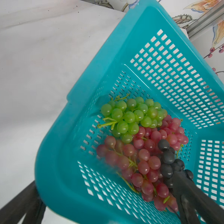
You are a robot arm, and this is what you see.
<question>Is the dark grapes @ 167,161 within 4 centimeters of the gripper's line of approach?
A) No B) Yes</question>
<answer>A</answer>
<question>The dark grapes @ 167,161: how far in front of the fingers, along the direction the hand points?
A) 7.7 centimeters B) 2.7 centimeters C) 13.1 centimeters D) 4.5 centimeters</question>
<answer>A</answer>
